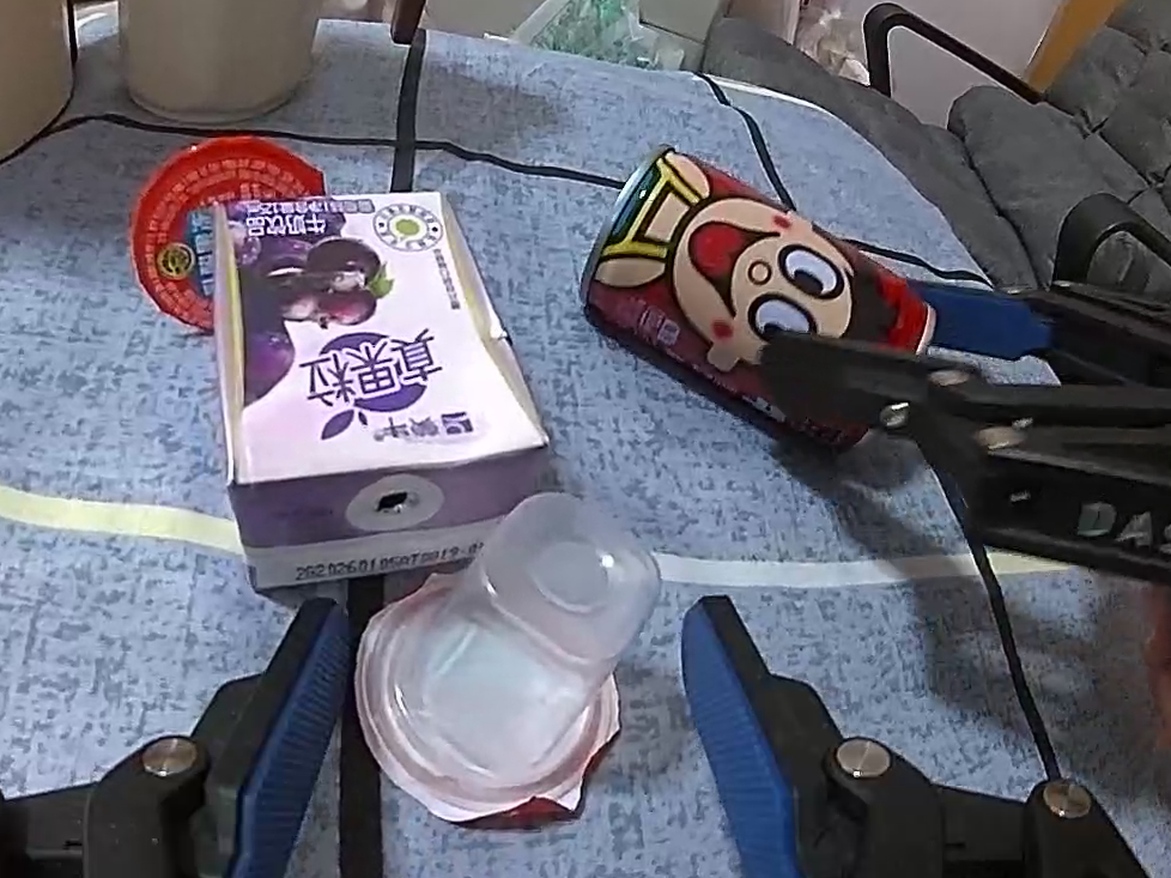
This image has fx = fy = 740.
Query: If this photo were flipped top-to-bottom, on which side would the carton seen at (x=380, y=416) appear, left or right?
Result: Left.
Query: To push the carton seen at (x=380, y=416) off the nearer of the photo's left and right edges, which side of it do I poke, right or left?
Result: Right.
